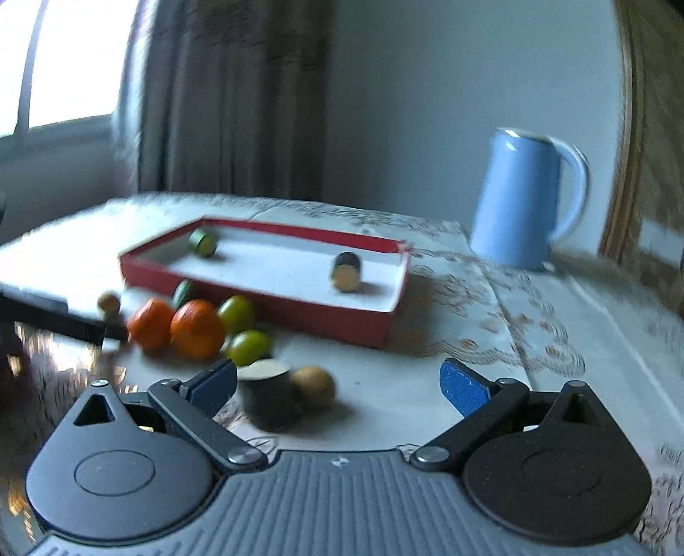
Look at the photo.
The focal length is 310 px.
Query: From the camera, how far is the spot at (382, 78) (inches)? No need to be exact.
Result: Its depth is about 44in.
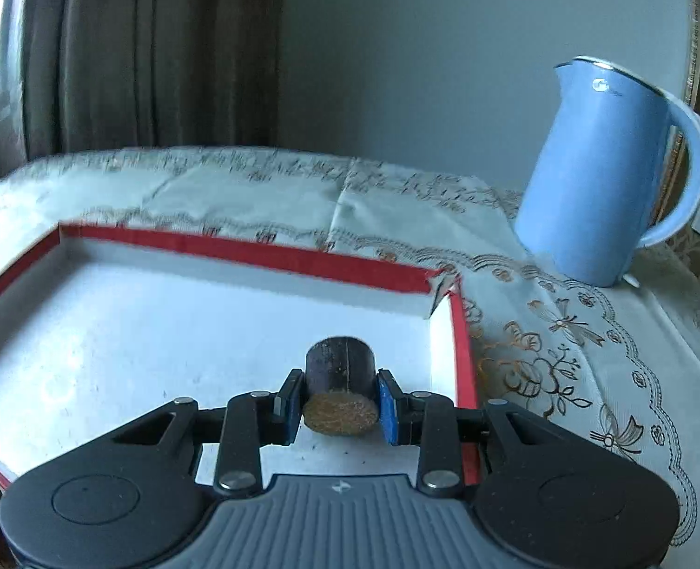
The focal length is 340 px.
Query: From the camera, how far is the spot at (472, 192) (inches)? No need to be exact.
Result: Its depth is about 17in.
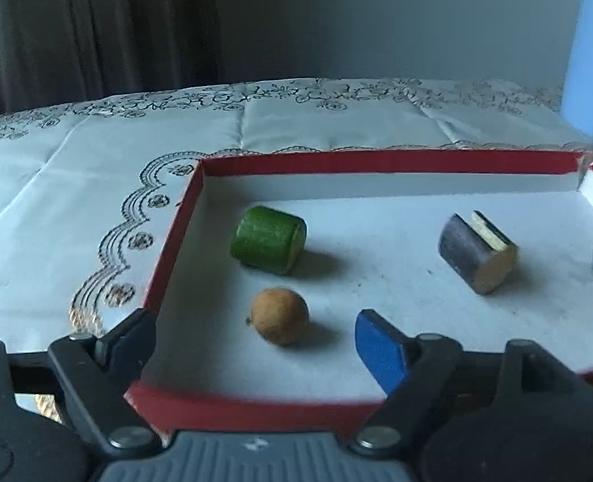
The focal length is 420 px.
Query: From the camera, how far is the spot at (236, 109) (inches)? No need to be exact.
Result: Its depth is about 18in.
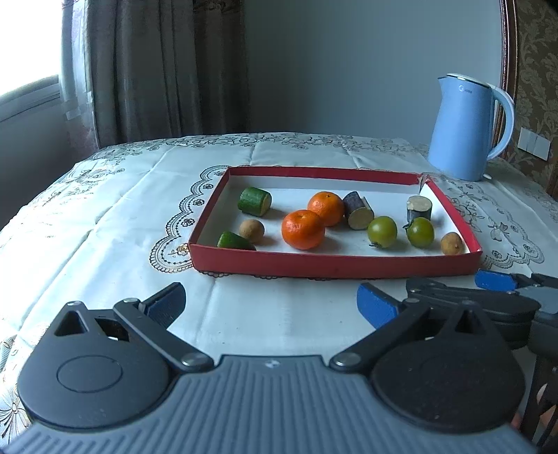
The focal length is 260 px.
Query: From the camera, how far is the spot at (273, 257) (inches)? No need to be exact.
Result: Its depth is about 9in.
